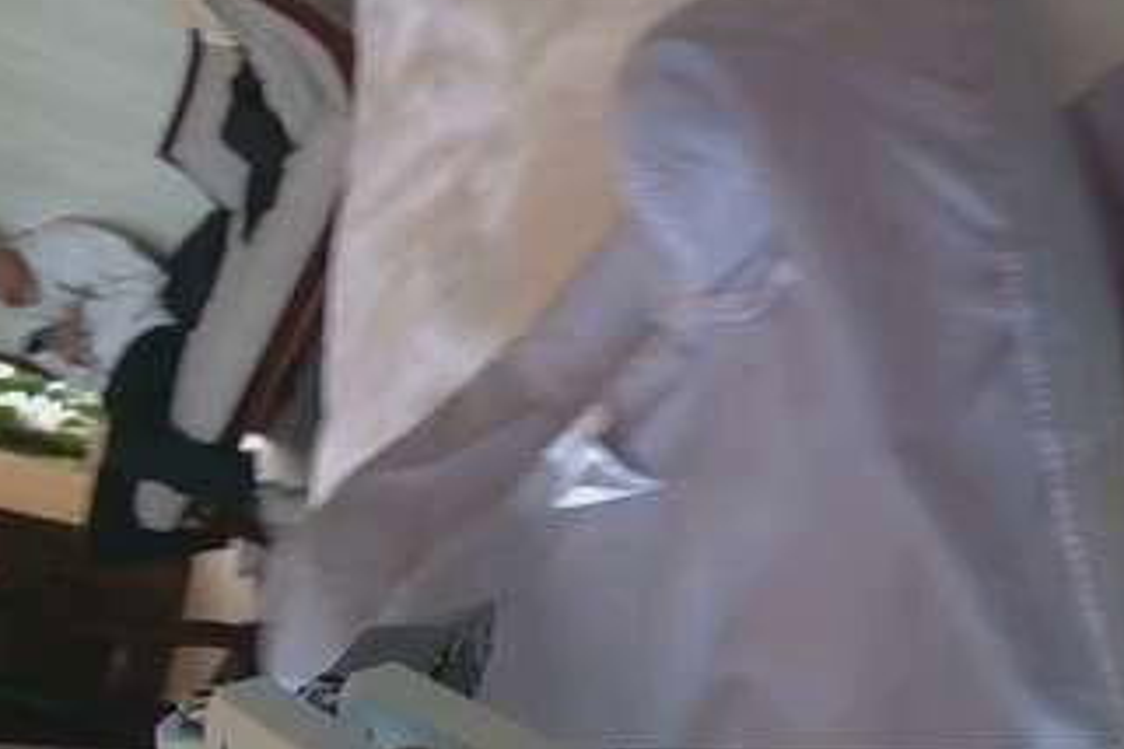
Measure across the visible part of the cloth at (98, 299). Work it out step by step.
Actual span ≈ 37.1 cm
Edges: (37, 310), (162, 288)
Span in the image = √((162 - 37)² + (310 - 288)²) = 127 px
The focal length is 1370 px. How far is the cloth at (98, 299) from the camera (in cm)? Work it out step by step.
Distance from the camera = focal length · actual span / span in the image = 1370 · 37.1 / 127 = 400.2 cm
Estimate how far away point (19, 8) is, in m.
3.628
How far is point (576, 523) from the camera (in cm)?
43.0
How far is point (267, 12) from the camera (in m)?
2.945
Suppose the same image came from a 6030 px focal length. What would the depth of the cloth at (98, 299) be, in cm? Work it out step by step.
Distance from the camera = focal length · actual span / span in the image = 6030 · 37.1 / 127 = 1761.5 cm
